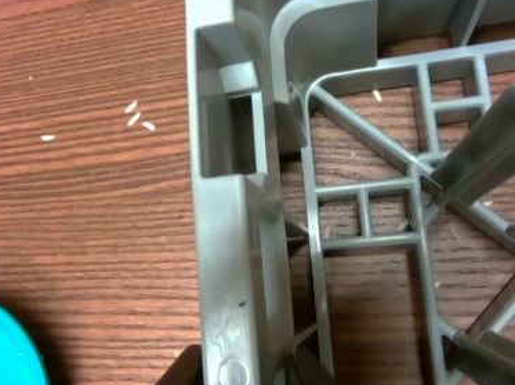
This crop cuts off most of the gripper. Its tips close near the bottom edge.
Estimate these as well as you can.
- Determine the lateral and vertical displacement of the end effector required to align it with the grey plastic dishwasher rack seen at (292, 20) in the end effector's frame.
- Right: 1.3 centimeters; up: 6.7 centimeters.
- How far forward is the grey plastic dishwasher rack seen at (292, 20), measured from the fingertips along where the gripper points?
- About 6.4 centimeters.
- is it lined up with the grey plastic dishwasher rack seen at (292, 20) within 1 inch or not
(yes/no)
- No.
